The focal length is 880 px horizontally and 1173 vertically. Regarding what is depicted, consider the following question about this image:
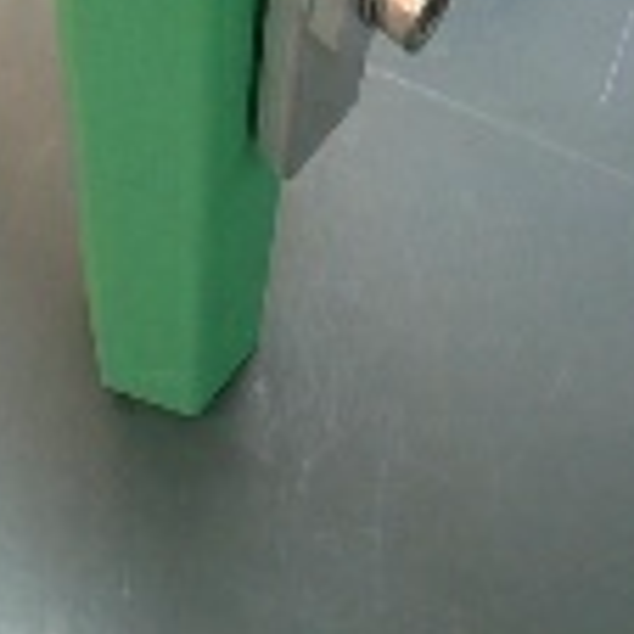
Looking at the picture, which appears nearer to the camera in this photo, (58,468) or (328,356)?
(58,468)

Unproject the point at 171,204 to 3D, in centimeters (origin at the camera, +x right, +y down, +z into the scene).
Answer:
(-2.3, -1.3, 13.9)

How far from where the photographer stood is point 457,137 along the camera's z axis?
0.753 ft

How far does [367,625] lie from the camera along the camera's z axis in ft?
0.593

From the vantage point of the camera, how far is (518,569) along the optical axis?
19.1 centimetres

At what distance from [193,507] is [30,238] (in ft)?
0.202

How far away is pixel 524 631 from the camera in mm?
186

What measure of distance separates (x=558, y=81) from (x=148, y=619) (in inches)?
5.88

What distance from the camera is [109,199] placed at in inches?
5.52

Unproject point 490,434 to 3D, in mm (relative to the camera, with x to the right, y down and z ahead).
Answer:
(36, 18, 201)

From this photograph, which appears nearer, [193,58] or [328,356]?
[193,58]

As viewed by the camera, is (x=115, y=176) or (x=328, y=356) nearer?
(x=115, y=176)

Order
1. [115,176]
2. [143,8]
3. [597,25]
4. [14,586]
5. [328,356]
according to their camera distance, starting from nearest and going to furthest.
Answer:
[143,8] → [115,176] → [14,586] → [328,356] → [597,25]

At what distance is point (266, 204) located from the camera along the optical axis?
159 mm

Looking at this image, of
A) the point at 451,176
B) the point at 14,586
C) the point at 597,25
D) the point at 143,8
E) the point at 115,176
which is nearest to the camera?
the point at 143,8

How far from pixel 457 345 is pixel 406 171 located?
1.44 inches

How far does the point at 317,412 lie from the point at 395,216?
45 millimetres

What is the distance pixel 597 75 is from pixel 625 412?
0.073m

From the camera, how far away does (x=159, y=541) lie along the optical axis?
179 mm

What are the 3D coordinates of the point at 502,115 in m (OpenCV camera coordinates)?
(0.047, -0.040, 0.234)

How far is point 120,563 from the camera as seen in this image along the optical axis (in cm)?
17.6

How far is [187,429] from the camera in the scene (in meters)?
0.189

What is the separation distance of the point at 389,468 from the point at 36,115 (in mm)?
106
